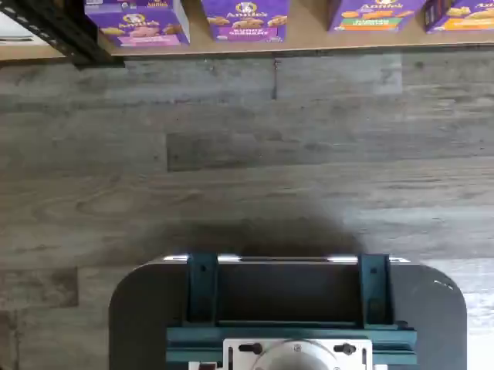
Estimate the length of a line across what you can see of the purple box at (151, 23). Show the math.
Physical size ~ 16.3 cm
Opposite edges: (95, 23), (187, 23)
Size in the image = 187 - 95 = 92 px
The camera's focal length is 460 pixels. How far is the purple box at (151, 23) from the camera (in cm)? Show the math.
Distance from the camera = focal length * physical size / size in the image = 460 * 16.3 / 92 = 81.5 cm
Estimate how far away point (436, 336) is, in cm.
65.2
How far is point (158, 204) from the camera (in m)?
0.991
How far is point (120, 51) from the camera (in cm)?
92.2
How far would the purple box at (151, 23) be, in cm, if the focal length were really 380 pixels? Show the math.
Distance from the camera = focal length * physical size / size in the image = 380 * 16.3 / 92 = 67.3 cm
